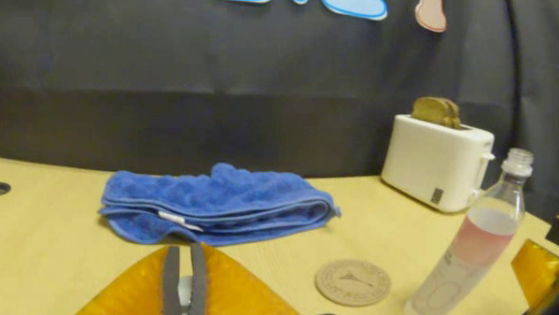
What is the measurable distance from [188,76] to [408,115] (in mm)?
499

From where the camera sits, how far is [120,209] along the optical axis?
0.358m

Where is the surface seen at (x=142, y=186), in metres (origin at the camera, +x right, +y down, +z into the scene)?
(-0.196, 0.053, 0.402)

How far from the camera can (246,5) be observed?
489mm

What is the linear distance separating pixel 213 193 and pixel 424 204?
1.436 feet

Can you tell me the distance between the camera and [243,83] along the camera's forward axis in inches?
21.02

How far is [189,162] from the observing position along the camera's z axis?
1.820 feet

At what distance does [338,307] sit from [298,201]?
18.9cm

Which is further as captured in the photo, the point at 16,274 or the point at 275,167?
the point at 275,167

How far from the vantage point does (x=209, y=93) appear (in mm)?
519

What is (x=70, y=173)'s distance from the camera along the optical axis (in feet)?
1.577

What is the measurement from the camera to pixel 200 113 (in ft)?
1.727

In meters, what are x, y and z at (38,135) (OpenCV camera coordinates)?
(-0.457, -0.034, 0.438)

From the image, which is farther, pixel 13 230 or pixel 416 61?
pixel 416 61

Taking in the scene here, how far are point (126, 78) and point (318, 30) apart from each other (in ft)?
1.274

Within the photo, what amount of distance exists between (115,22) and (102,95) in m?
0.158

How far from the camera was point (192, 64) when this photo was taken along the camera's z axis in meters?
0.493

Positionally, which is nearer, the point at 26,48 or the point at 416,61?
the point at 26,48

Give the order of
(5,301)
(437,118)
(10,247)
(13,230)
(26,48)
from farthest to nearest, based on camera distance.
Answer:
(437,118)
(26,48)
(13,230)
(10,247)
(5,301)

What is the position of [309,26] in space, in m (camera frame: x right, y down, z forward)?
(0.073, -0.281, 0.536)

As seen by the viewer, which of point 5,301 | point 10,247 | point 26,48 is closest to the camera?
point 5,301

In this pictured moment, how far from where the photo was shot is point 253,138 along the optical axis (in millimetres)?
577

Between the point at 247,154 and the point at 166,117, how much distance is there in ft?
0.585
